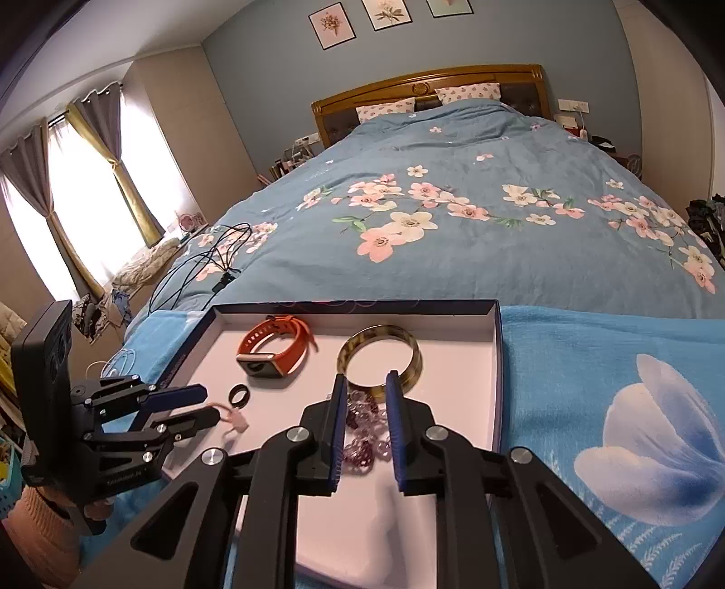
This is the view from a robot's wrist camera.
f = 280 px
Q1. Need depth of pixel x=264, y=434 from the camera.
[A] 27.1 cm
[B] 8.6 cm
[C] 18.5 cm
[D] 12.6 cm
A1. C

Q2. From where the camera sits, does the tray located at x=496, y=363 lie nearer than the flowered duvet located at x=453, y=213?
[A] No
[B] Yes
A2. B

Q3. Could you tell me how far apart the flowered duvet located at x=453, y=213 and the tray located at x=496, y=363 really are?
[A] 19.7 cm
[B] 40.3 cm
A3. B

Q4. Depth of pixel x=268, y=119 from the viewer?
[A] 125.0 cm
[B] 47.7 cm
[C] 202.3 cm
[D] 77.2 cm
A4. C

Q5. Give me the range from the camera to pixel x=209, y=168.
[A] 136.4 cm
[B] 92.8 cm
[C] 200.7 cm
[D] 63.1 cm
A5. C

Q6. Who is nearer to the camera, pixel x=359, y=104 or pixel x=526, y=309?
[A] pixel x=359, y=104
[B] pixel x=526, y=309
A6. B

